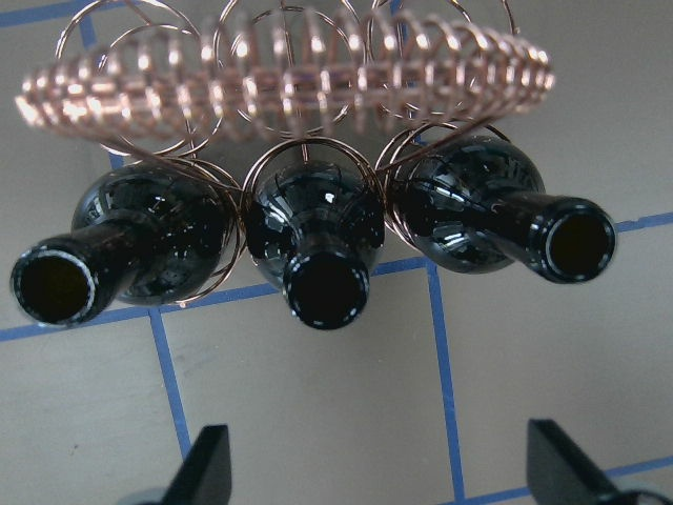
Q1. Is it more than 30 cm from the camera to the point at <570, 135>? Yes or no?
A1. Yes.

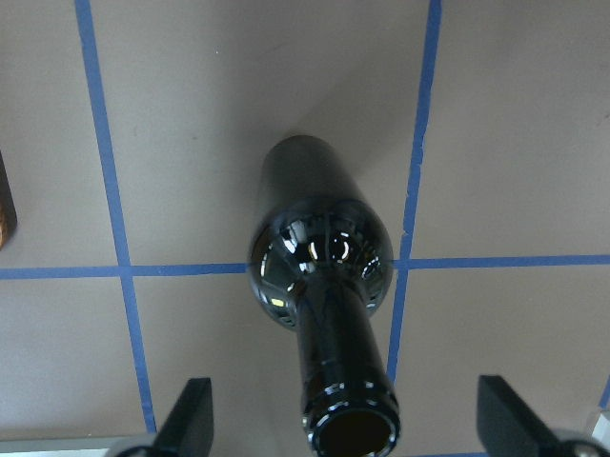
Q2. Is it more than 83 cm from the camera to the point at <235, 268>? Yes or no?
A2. No.

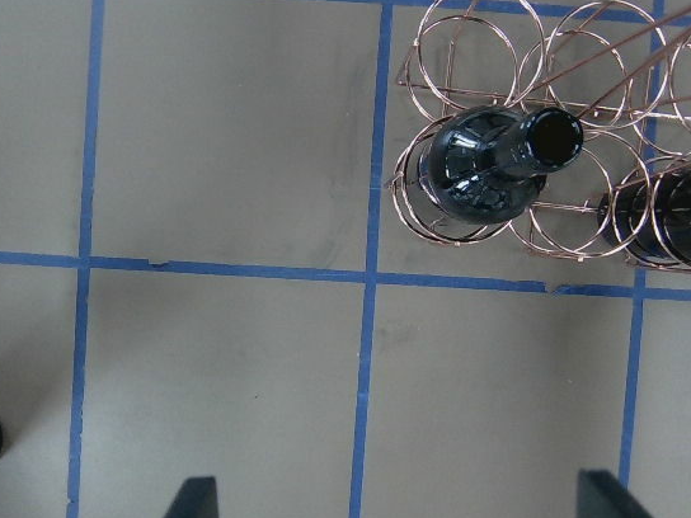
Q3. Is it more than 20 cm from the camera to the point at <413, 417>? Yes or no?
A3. Yes.

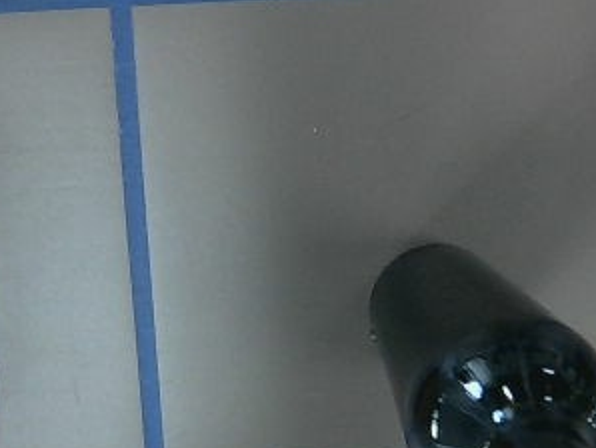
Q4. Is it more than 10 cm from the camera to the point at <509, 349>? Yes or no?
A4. Yes.

